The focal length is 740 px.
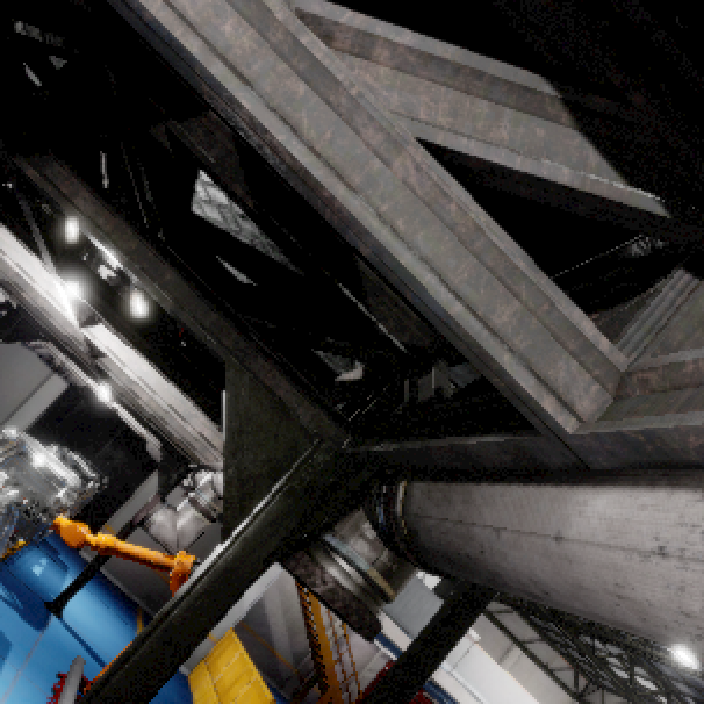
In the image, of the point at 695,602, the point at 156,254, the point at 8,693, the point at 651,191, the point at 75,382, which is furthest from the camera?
the point at 75,382

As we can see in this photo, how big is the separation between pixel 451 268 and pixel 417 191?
16 centimetres

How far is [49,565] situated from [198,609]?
13.9m

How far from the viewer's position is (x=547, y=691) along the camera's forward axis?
31.3 metres

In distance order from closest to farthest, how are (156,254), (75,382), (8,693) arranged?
(156,254), (8,693), (75,382)

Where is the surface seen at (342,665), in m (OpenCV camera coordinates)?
(-0.42, 12.56, 28.29)

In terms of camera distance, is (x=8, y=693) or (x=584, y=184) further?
(x=8, y=693)

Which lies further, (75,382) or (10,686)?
(75,382)

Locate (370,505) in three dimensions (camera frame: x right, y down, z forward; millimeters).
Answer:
(67, 650, 3051)

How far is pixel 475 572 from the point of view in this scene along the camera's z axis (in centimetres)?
226

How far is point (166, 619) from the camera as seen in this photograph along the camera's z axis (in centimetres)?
285

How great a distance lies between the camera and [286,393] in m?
3.45

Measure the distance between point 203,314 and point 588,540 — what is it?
7.30ft

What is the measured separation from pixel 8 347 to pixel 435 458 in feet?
65.8

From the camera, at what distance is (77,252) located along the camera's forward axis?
5.13m

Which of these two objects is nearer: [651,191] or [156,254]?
[651,191]

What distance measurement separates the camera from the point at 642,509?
1468mm

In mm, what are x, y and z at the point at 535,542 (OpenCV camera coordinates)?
(440, 473, 1814)

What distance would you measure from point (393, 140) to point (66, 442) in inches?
1117

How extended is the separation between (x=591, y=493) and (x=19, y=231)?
4.63 metres

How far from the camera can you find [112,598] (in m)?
17.4

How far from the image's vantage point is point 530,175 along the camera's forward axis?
5.21 ft

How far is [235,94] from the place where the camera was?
143 centimetres
